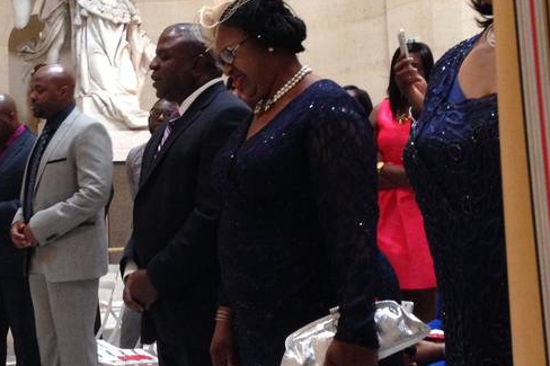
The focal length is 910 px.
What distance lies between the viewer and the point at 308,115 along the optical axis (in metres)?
2.13

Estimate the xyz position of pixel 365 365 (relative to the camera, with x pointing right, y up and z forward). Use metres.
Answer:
(0.19, -0.38, 1.95)

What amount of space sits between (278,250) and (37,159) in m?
2.44

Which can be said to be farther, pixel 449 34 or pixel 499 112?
pixel 449 34

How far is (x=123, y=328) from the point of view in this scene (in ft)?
12.0

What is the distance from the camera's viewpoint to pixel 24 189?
167 inches

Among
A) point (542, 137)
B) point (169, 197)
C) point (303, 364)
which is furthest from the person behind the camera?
point (169, 197)

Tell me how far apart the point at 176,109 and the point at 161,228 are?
2.02m

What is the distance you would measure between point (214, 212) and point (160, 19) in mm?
11516

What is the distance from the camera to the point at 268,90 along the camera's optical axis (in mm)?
2321

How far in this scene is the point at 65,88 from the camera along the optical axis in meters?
4.28

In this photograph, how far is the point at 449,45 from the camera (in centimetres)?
1097

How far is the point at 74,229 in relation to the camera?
4027 millimetres

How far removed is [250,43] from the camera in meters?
2.33

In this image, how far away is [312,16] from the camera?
13.4m

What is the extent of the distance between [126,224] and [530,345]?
25.6 feet

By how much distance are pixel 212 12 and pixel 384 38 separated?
10.2 metres

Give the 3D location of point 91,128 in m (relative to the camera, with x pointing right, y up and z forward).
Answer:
(-0.83, 0.25, 4.10)

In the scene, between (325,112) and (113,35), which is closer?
(325,112)

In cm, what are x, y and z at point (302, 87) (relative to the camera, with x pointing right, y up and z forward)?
(7, 24, 227)

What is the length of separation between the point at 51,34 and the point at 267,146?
847 centimetres

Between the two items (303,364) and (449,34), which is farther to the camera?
(449,34)

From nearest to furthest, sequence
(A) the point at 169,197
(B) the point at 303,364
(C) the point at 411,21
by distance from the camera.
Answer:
(B) the point at 303,364 → (A) the point at 169,197 → (C) the point at 411,21
